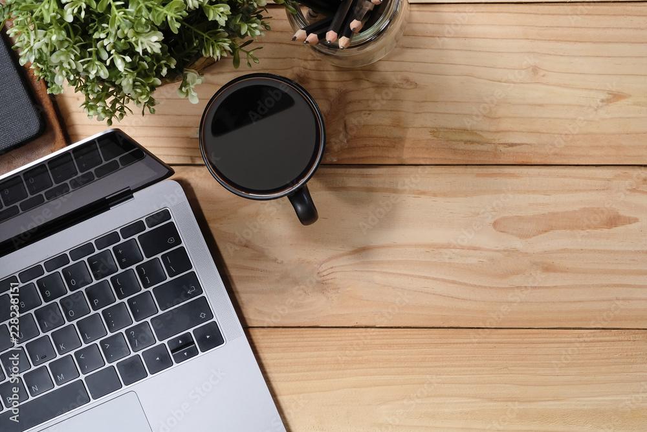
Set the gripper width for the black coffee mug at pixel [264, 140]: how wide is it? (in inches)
About 3.3 inches.

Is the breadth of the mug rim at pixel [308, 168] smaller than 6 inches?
Yes.

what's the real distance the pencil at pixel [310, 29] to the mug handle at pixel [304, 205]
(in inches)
About 4.5 inches.

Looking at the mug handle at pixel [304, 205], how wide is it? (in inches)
About 0.5 inches.

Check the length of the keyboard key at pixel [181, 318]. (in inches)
About 1.7 inches.

